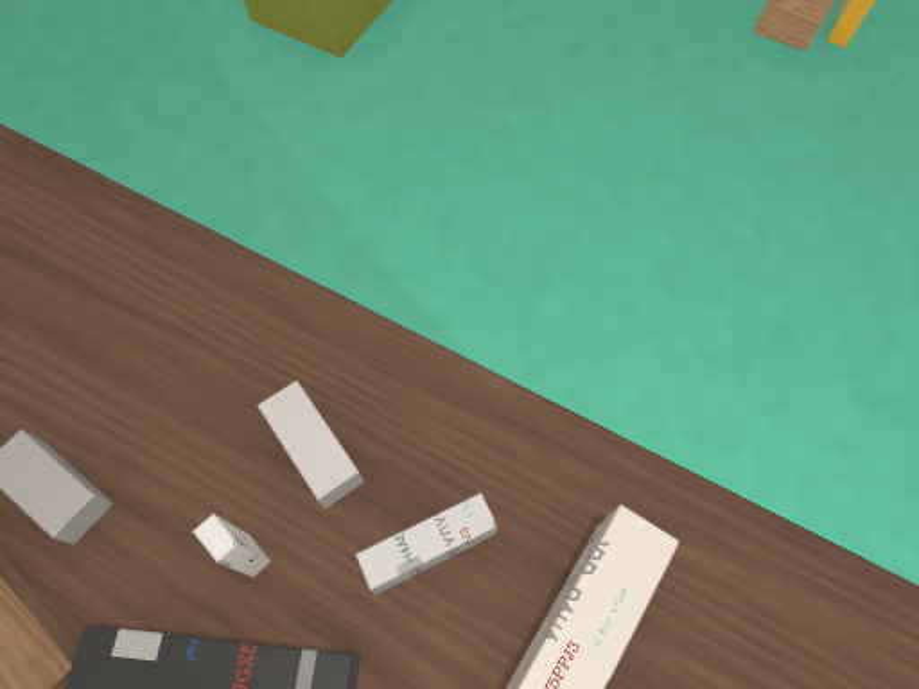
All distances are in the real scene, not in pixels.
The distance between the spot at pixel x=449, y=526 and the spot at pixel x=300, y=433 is 96 millimetres.
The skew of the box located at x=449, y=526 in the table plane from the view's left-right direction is 26°.
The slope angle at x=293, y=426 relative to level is 0°.
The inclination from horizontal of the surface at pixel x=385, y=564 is 0°.
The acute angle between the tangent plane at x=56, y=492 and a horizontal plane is 0°.
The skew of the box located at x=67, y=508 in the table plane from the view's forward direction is 54°.
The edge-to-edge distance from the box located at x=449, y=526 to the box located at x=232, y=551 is 49 millimetres.
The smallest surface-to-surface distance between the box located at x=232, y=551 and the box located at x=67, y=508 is 74 millimetres.
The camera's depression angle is 65°.
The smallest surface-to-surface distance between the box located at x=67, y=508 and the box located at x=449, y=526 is 143 millimetres.
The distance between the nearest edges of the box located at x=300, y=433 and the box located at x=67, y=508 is 93 millimetres.
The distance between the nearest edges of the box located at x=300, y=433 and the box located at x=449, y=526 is 35 millimetres.
